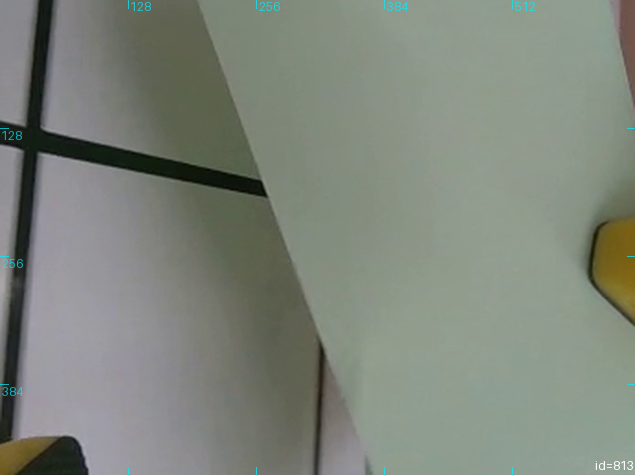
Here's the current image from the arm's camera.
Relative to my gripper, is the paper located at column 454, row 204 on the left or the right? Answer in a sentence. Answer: To center on the paper located at column 454, row 204, the arm must translate right.
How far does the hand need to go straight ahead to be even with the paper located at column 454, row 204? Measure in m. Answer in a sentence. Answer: The gripper's remaining advance to be level with the paper located at column 454, row 204 is 0.064 m.
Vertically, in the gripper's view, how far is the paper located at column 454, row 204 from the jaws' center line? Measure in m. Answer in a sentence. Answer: In the end effector frame, the vertical misalignment between the approach axis and the paper located at column 454, row 204 is 0.007 m up.
